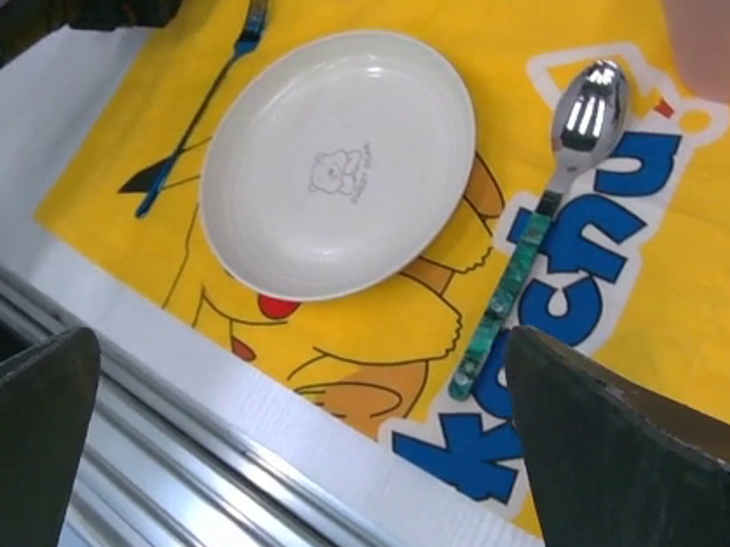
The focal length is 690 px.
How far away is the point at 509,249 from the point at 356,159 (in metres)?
0.125

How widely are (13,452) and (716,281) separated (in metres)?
0.347

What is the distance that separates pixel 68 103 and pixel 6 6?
180 millimetres

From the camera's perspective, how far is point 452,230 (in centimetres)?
42.4

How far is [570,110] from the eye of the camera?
0.397 metres

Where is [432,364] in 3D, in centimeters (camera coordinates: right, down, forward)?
(3.9, 5.3, 40.3)

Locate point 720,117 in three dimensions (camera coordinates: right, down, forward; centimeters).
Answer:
(19.6, -8.7, 38.6)

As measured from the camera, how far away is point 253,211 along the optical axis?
48.1cm

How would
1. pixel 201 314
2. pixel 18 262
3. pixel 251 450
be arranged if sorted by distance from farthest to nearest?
1. pixel 18 262
2. pixel 201 314
3. pixel 251 450

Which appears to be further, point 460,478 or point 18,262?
point 18,262

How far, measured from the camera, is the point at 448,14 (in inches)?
18.91

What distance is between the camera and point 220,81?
0.545 m

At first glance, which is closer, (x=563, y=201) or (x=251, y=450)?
(x=563, y=201)

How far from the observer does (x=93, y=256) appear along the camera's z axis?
0.538 meters

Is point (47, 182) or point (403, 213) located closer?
point (403, 213)

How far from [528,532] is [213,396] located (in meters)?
0.215

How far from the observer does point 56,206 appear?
0.574 m

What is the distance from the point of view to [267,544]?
0.406m

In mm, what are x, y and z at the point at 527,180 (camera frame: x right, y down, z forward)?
(97, -56, 416)

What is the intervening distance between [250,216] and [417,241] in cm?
13.1

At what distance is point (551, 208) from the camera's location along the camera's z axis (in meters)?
0.398

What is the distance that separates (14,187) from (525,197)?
46.5cm

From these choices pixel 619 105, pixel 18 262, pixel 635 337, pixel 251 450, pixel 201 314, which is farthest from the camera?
pixel 18 262
